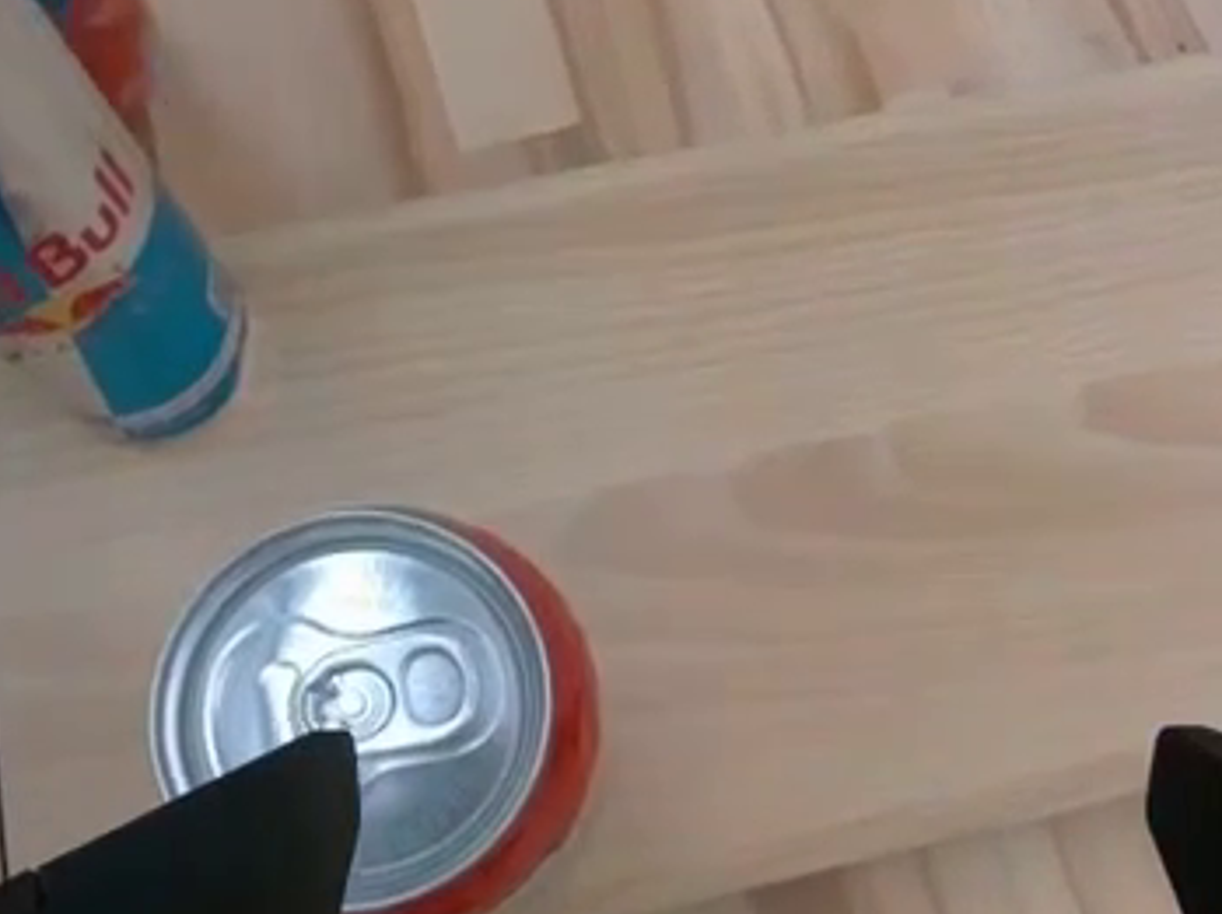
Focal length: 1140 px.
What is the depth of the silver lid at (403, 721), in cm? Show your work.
Actual size ≈ 5.5 cm
Edge pixels: (201, 592), (526, 799)
Size in the image = sqrt((526 - 201)^2 + (799 - 592)^2) = 385 px
Distance = focal length * actual size / size in the image = 1140 * 5.5 / 385 = 16.3 cm
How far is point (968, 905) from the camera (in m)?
0.310
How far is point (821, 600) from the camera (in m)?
0.287
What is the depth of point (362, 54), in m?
0.373
